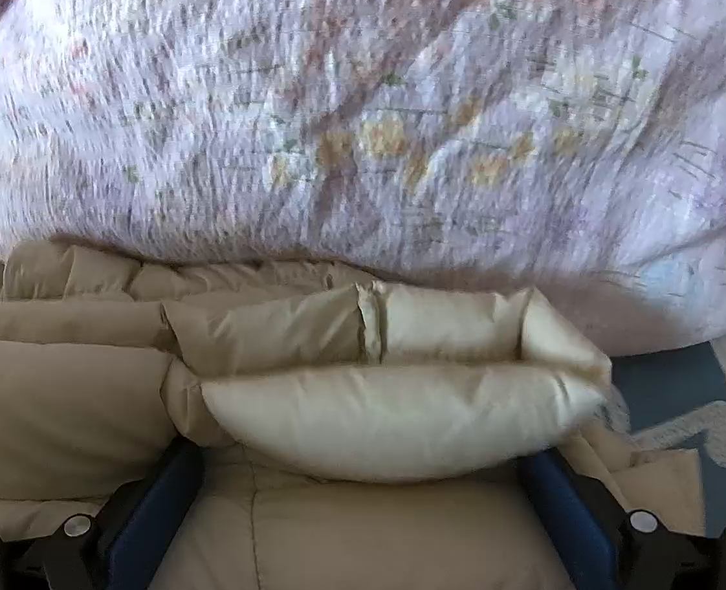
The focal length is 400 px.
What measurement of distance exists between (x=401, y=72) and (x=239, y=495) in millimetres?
105

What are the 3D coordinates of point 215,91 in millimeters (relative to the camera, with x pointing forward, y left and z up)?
(88, 37, 52)

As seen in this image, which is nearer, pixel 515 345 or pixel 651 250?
pixel 515 345

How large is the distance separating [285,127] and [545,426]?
9.2cm

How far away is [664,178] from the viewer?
0.320ft

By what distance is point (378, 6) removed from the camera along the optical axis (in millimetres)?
73

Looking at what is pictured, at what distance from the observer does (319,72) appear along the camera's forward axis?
0.085 m

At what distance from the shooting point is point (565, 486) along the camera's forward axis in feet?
0.223

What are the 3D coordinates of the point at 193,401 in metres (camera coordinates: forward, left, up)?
(0.077, 0.036, -0.022)

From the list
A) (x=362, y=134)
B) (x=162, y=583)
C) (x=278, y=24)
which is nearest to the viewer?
(x=162, y=583)

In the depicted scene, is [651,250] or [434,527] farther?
[651,250]

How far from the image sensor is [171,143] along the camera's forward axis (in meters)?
0.096

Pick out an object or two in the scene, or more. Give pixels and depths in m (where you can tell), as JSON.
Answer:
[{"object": "thick pale-lilac floral quilt", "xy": [395, 103], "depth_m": 0.091}, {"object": "jacket", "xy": [362, 589]}]

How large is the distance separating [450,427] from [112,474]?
0.075m

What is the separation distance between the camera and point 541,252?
116mm

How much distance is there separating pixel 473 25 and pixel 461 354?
3.07 inches

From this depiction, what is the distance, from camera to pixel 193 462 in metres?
0.081

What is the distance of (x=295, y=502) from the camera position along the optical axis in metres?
0.077
